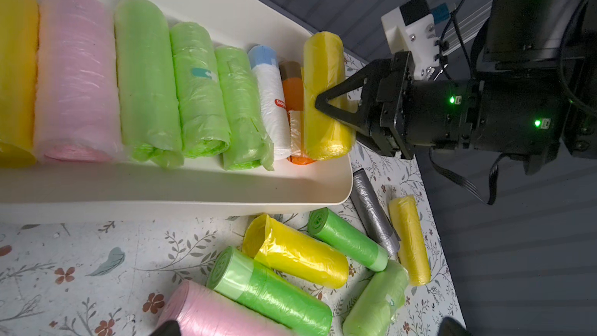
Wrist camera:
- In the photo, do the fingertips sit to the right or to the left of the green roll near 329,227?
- Left
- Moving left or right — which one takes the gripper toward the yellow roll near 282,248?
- Left
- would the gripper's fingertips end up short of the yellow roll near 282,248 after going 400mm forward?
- No
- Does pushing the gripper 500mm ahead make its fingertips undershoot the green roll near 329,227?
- No
